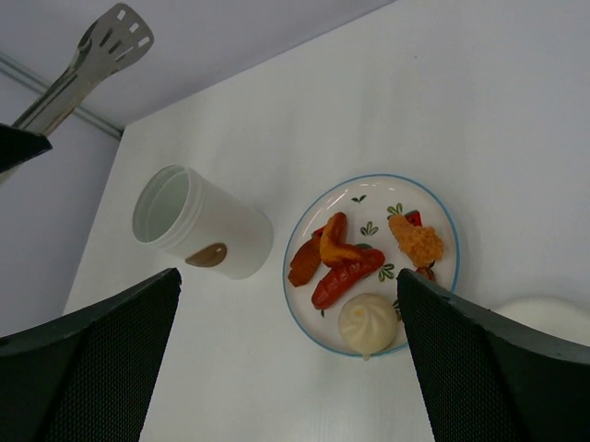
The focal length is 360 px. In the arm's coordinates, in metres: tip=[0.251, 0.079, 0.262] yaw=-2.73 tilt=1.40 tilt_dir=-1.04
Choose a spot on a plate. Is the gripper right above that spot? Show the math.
Plate: at (367, 198)
Where the gripper would land: (439, 352)
Error right in the image: about -0.050 m
Error up in the image: about 0.180 m
Image right, in the arm's axes = (cos(yaw), sin(yaw)) = (cos(-2.73), sin(-2.73)) = (-0.916, -0.400)
Image up, in the arm's axes = (-sin(yaw), cos(yaw)) = (0.400, -0.916)
Move = error right * image right + error up * image up = -0.050 * (-0.916, -0.400) + 0.180 * (0.400, -0.916) = (0.118, -0.145) m
Goal = tip + move = (0.251, 0.079) + (0.118, -0.145) = (0.369, -0.066) m
Distance to move = sqrt(0.118^2 + (-0.145)^2) = 0.187 m
Lined up (within 0.02 m)? 0.187 >= 0.02, so no
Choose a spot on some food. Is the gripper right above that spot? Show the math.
Food: at (367, 319)
Where the gripper would land: (439, 352)
Error right in the image: about -0.051 m
Error up in the image: about 0.029 m
Image right, in the arm's axes = (cos(yaw), sin(yaw)) = (cos(-2.73), sin(-2.73)) = (-0.916, -0.400)
Image up, in the arm's axes = (-sin(yaw), cos(yaw)) = (0.400, -0.916)
Move = error right * image right + error up * image up = -0.051 * (-0.916, -0.400) + 0.029 * (0.400, -0.916) = (0.058, -0.006) m
Goal = tip + move = (0.251, 0.079) + (0.058, -0.006) = (0.309, 0.073) m
Distance to move = sqrt(0.058^2 + (-0.006)^2) = 0.058 m
Lined up (within 0.02 m)? 0.058 >= 0.02, so no
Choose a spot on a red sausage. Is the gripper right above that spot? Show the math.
Red sausage: at (341, 278)
Where the gripper would land: (439, 352)
Error right in the image: about -0.080 m
Error up in the image: about 0.079 m
Image right, in the arm's axes = (cos(yaw), sin(yaw)) = (cos(-2.73), sin(-2.73)) = (-0.916, -0.400)
Image up, in the arm's axes = (-sin(yaw), cos(yaw)) = (0.400, -0.916)
Move = error right * image right + error up * image up = -0.080 * (-0.916, -0.400) + 0.079 * (0.400, -0.916) = (0.105, -0.040) m
Goal = tip + move = (0.251, 0.079) + (0.105, -0.040) = (0.356, 0.039) m
Distance to move = sqrt(0.105^2 + (-0.040)^2) = 0.112 m
Lined up (within 0.02 m)? 0.112 >= 0.02, so no
